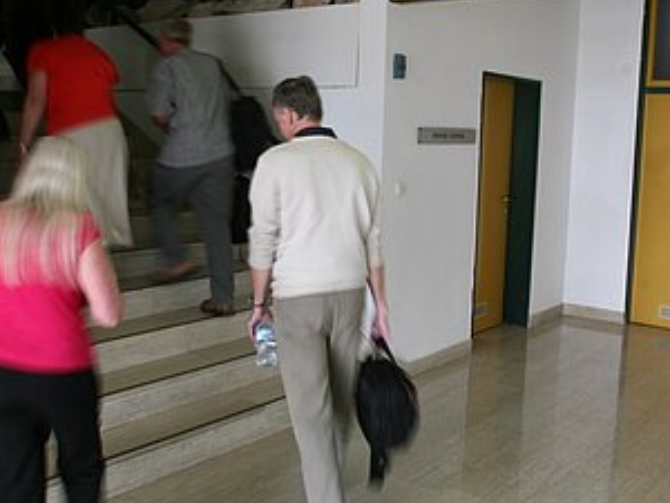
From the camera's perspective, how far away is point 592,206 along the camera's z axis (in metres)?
6.92

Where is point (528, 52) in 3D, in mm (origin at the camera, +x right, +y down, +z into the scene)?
(1484, -1524, 6077)

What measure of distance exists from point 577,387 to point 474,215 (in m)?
1.39

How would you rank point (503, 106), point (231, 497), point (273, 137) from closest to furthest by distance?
point (231, 497), point (273, 137), point (503, 106)

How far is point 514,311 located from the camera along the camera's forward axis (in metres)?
6.61

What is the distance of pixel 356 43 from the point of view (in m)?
4.74

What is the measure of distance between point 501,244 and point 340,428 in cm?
384

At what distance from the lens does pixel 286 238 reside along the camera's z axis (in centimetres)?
275

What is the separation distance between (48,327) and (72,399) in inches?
8.9

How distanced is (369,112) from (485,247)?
2.00 metres

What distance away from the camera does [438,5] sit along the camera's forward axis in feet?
16.3

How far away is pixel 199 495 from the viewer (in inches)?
137

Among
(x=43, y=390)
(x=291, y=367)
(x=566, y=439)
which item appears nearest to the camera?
(x=43, y=390)

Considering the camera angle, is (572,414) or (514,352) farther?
(514,352)

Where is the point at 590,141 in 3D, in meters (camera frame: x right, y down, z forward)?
(2.22, -0.95, 6.87)

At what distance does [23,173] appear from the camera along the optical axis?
228 cm

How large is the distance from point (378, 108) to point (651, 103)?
3031 mm

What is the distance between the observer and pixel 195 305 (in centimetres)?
455

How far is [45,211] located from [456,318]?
3.83m

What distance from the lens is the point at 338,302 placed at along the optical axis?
277cm

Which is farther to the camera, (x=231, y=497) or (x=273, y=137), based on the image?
(x=273, y=137)

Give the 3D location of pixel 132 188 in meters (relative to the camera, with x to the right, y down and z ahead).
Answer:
(-1.38, -0.43, 5.64)

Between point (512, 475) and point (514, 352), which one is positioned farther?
point (514, 352)
